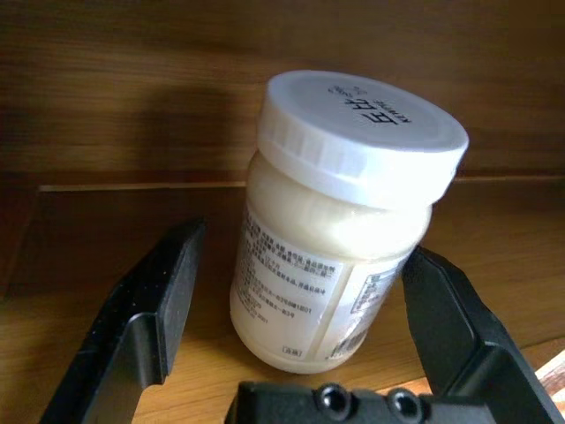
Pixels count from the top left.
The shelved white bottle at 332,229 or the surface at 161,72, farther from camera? That would be the surface at 161,72.
